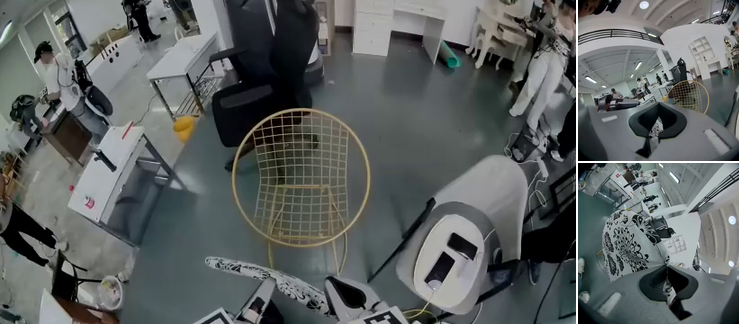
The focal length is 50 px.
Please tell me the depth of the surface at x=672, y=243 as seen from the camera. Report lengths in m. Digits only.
2.81

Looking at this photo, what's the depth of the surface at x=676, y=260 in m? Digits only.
2.97

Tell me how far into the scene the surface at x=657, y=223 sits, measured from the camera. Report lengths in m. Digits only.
1.55

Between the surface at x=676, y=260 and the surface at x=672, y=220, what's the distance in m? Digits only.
2.62

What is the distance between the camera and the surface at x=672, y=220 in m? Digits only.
2.67

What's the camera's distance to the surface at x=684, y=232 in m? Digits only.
2.66

